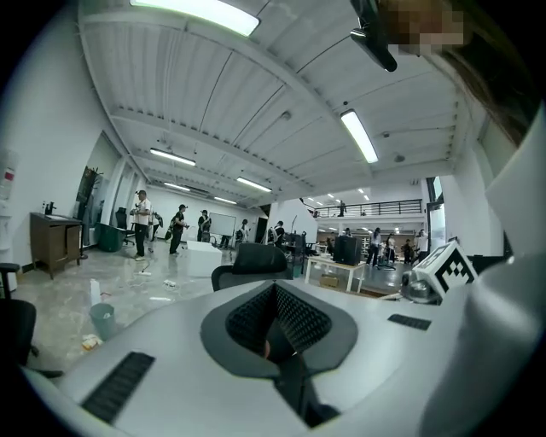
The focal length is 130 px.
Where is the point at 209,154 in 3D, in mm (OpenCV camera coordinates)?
(-1709, -1690, 3039)

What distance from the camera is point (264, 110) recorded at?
168.1 cm

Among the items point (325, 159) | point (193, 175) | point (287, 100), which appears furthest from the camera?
point (193, 175)

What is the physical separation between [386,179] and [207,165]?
5.035 metres

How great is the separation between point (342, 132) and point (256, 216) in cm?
451.7

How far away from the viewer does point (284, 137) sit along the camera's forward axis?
226.9 cm

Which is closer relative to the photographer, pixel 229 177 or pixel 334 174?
pixel 334 174

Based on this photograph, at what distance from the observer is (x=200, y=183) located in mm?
4927

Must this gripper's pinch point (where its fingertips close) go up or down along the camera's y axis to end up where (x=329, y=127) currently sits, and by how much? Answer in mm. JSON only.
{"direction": "up", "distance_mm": 1566}

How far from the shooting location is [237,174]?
4156mm

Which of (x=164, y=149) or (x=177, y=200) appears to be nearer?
(x=164, y=149)

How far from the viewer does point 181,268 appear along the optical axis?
2.631 m

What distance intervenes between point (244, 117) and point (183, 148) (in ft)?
6.814

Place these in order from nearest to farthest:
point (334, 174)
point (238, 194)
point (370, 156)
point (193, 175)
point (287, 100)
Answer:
point (287, 100) → point (370, 156) → point (334, 174) → point (193, 175) → point (238, 194)

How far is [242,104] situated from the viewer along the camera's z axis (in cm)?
158.0

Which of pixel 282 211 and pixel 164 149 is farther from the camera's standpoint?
pixel 282 211

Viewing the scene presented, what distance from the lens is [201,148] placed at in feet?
9.103

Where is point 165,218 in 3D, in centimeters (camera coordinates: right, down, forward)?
(-453.4, 7.4, 451.6)

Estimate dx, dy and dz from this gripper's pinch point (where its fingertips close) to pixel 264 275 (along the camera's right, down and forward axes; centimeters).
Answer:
(-6.4, 29.6, 62.4)

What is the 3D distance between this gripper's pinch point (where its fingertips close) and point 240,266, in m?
0.624

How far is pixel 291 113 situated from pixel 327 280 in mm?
3475

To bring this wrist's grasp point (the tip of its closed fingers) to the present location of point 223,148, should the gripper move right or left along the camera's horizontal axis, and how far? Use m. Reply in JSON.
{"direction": "left", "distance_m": 1.085}

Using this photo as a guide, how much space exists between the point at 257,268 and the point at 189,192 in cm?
577.9

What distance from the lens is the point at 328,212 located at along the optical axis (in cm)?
580.7

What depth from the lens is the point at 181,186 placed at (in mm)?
4682

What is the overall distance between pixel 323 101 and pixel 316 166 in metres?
1.786

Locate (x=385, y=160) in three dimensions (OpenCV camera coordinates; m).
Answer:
(2.444, -1.253, 2.156)
